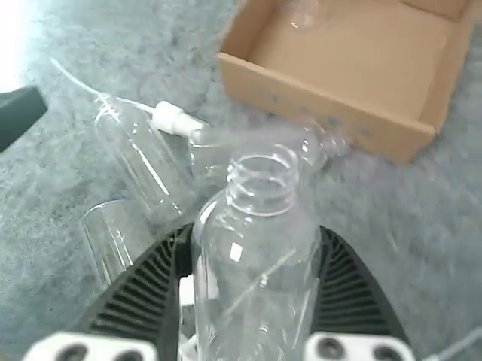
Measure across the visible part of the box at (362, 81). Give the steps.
True size ~ 17.3 cm
Opposite edges: (223, 81), (456, 81)
Apparent size = 456 - 223 = 233 px
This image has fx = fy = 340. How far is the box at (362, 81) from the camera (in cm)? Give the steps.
Distance from the camera = focal length * true size / apparent size = 340 * 17.3 / 233 = 25.2 cm
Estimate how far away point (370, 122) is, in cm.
23.9
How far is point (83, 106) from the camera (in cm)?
31.5
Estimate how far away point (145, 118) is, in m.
0.305
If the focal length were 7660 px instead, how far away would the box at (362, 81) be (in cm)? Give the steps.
Distance from the camera = focal length * true size / apparent size = 7660 * 17.3 / 233 = 568.7 cm
